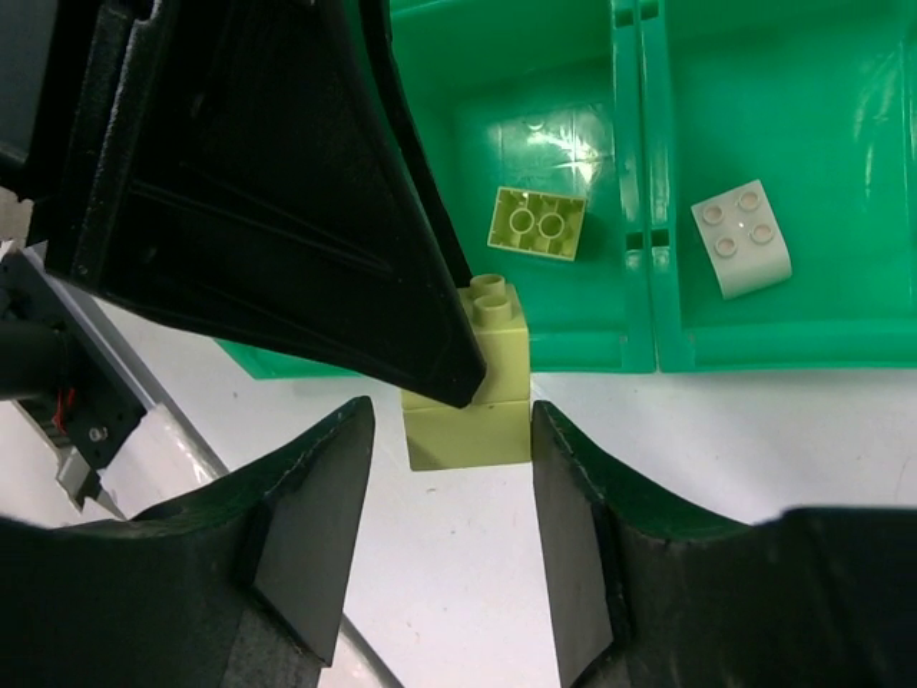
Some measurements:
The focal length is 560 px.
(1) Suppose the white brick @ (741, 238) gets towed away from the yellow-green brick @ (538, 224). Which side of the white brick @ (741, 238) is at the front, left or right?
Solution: Right.
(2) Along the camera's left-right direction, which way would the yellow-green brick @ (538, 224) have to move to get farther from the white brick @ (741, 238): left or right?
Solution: Left.
